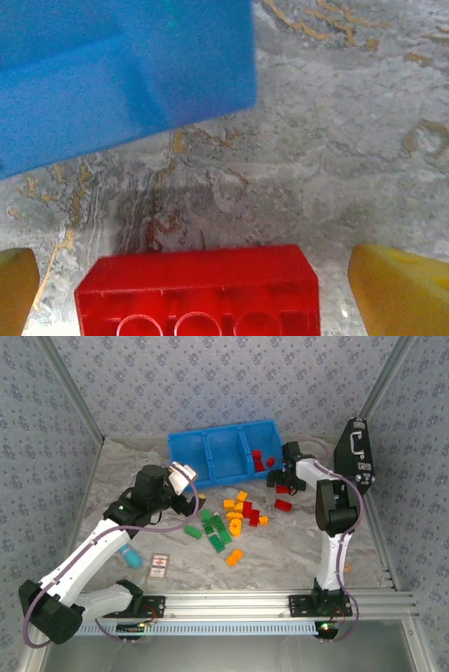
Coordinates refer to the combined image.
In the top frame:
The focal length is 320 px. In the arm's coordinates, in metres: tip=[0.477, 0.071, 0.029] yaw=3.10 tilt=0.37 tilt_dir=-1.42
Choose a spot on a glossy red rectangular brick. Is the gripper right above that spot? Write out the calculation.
Glossy red rectangular brick: pixel (198, 288)
Spot straight below the gripper: (194, 261)
Offset right in the image ≈ 0.002 m
Offset up in the image ≈ -0.003 m
Image right, in the arm's axes = (cos(yaw), sin(yaw)) = (cos(3.10), sin(3.10)) = (-0.999, 0.042)
Image up, in the arm's axes = (-sin(yaw), cos(yaw)) = (-0.042, -0.999)
Move = offset right × image right + offset up × image up = 0.002 × (-0.999, 0.042) + (-0.003) × (-0.042, -0.999) = (-0.002, 0.003) m
New position = tip + move = (0.477, 0.071) + (-0.002, 0.003) = (0.475, 0.074) m
Distance to move = √((-0.002)² + 0.003²) = 0.004 m
Lined up (within 0.02 m)? 0.004 < 0.02, so yes
